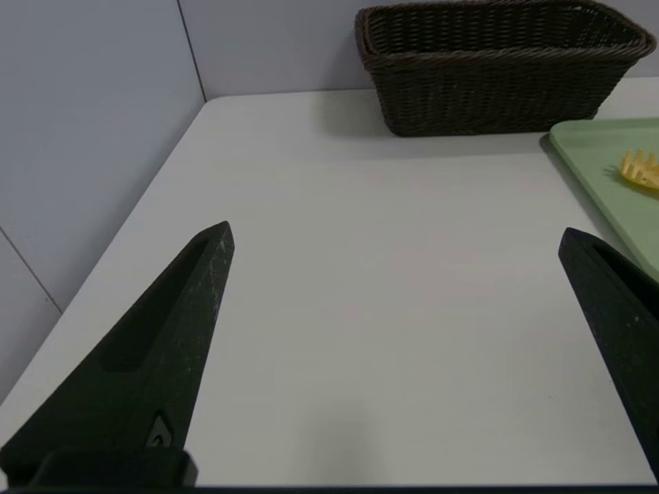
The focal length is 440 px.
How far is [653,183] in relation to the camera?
0.368 metres

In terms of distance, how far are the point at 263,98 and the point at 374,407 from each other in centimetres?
50.4

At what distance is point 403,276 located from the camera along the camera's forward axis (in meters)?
0.334

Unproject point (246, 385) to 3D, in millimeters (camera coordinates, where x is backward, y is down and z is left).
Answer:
(-276, 86, 50)

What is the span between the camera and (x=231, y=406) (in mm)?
265

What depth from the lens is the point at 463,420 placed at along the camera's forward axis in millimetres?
241

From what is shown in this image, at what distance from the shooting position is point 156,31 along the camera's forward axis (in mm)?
526

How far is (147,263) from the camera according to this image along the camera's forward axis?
37.8 centimetres

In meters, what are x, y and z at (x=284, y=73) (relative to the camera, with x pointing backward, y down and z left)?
(-0.632, -0.245, 0.062)

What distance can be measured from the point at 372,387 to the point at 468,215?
0.189 m

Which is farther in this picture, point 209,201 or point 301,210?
point 209,201

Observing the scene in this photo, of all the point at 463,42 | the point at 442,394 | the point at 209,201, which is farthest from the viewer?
the point at 463,42

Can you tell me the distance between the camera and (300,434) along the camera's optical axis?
9.72 inches

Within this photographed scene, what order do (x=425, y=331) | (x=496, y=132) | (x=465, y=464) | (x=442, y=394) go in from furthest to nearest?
(x=496, y=132), (x=425, y=331), (x=442, y=394), (x=465, y=464)

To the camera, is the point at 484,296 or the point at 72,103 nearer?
the point at 484,296

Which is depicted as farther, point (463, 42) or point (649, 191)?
point (463, 42)

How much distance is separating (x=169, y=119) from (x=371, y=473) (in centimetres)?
48.0

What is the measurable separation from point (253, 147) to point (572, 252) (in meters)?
0.453

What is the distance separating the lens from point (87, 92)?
1.307ft

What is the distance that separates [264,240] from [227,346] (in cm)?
11.3

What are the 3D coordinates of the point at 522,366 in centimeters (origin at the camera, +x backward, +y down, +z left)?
(-26.2, 7.4, -11.8)

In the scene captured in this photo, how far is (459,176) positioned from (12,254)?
1.220 ft

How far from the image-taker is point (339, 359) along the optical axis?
0.925 feet
